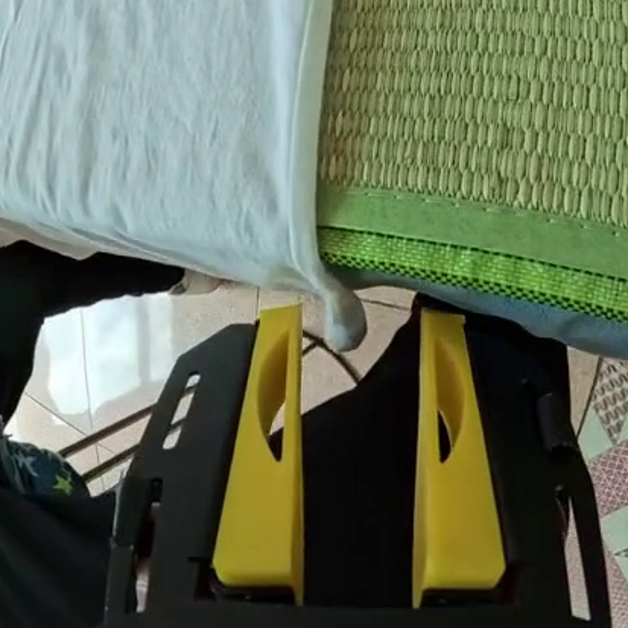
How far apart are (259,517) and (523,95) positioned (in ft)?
0.404

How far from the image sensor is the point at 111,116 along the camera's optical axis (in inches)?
6.96

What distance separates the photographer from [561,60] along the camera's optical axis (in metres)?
0.095

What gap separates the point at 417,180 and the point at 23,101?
25.4 centimetres

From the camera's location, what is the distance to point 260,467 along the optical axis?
0.245 feet

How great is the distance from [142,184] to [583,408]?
676mm

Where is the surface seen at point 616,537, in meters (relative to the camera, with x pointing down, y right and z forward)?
(0.407, 0.539, 0.578)

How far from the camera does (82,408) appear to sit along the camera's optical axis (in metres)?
1.201

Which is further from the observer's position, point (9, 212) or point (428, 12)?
point (9, 212)

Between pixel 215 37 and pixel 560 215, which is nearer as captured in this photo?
pixel 560 215

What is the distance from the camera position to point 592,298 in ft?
0.334

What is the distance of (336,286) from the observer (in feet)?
0.504

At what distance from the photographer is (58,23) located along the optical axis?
0.197 meters

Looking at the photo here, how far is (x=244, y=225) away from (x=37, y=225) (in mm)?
182

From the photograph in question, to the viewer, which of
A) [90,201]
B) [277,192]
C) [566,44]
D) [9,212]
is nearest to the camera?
[566,44]

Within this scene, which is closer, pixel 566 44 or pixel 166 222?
pixel 566 44

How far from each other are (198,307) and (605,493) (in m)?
0.874

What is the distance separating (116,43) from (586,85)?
0.202 metres

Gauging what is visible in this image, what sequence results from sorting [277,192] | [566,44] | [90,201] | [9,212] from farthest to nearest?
[9,212]
[90,201]
[277,192]
[566,44]

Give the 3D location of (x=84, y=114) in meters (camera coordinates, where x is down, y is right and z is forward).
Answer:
(-0.099, -0.118, 0.186)

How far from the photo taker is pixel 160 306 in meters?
0.962

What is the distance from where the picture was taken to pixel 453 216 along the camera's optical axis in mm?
115

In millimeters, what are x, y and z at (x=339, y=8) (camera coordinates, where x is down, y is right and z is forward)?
(-104, 6, 124)
